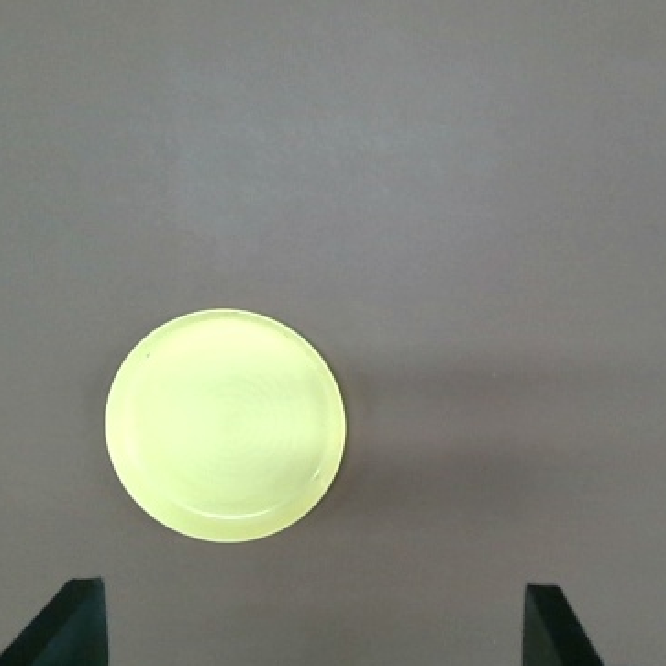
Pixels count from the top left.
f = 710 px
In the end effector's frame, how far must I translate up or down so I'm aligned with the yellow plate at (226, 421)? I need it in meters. 0.050 m down.
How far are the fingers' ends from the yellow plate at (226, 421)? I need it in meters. About 0.413 m.
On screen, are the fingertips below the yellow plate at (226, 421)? Yes.
